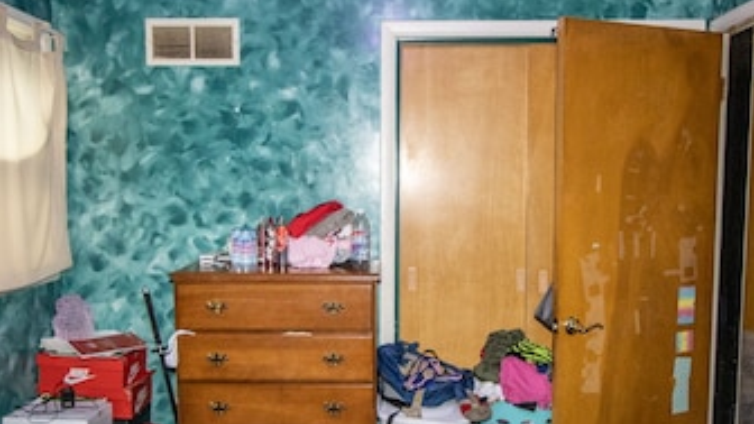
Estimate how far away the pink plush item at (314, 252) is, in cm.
296.1
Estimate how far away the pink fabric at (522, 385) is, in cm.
292.2
